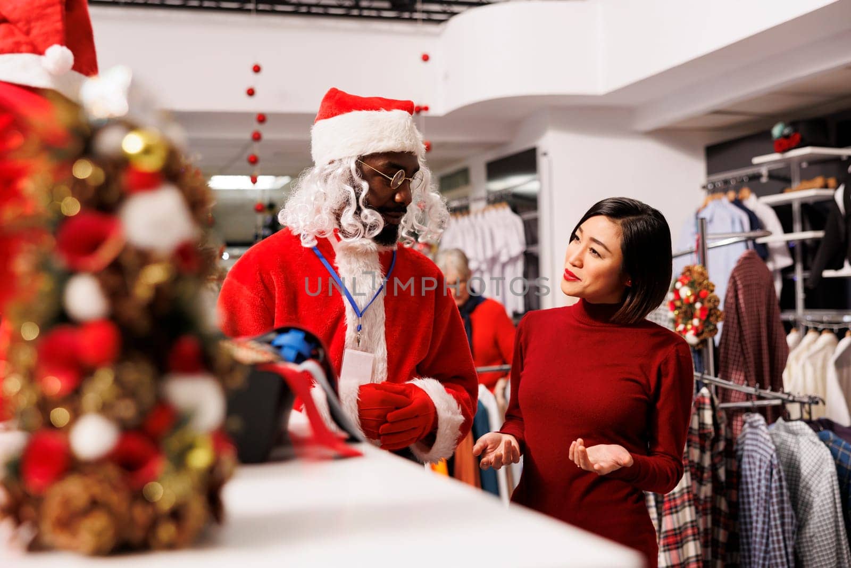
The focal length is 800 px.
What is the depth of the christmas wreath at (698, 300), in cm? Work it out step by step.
Opposite edges: (684, 266), (704, 339)
Physical size: about 27.2 cm
Apparent size = sqrt((704 - 684)^2 + (339 - 266)^2) = 76 px
Depth = focal length * physical size / apparent size = 800 * 27.2 / 76 = 286.3 cm
